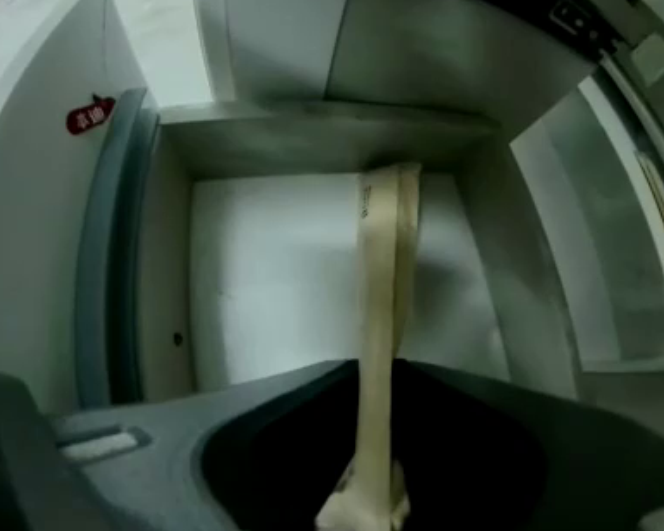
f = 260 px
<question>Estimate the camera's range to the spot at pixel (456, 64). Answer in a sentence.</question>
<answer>From the lens, the spot at pixel (456, 64) is about 11.1 cm away.</answer>
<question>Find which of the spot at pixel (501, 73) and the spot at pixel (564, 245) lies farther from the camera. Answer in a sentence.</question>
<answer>When the spot at pixel (501, 73) and the spot at pixel (564, 245) are compared by camera distance, the farther is the spot at pixel (564, 245).</answer>
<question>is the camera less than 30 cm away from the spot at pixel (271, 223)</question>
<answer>yep</answer>
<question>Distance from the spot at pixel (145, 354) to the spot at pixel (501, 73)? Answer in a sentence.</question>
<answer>The spot at pixel (501, 73) and the spot at pixel (145, 354) are 23.6 cm apart.</answer>
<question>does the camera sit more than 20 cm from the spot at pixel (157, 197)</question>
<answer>nope</answer>
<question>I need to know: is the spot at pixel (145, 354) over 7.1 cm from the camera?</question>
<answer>yep</answer>
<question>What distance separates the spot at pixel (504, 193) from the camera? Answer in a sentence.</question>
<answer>The distance from the camera to the spot at pixel (504, 193) is 15.0 cm.</answer>
